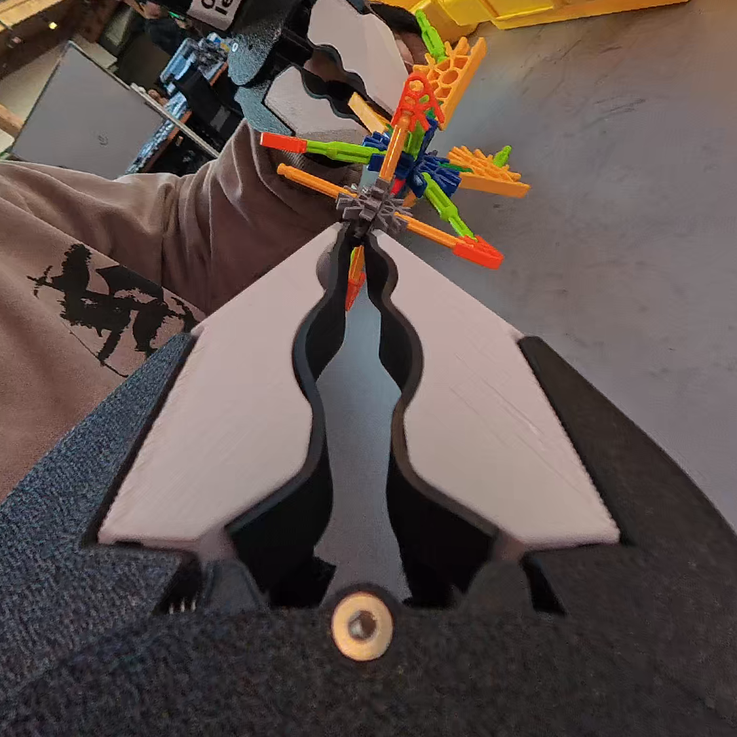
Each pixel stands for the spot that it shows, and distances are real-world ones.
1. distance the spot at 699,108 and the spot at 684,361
Roughly 4.5 inches in a straight line.
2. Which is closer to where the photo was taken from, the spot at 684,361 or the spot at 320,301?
The closer one is the spot at 320,301.
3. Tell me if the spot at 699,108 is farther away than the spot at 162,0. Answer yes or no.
No.
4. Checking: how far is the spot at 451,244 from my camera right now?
Around 6.2 inches.
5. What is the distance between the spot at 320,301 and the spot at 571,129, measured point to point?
It comes to 8.4 inches.
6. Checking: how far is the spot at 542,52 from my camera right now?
Approximately 12.4 inches.
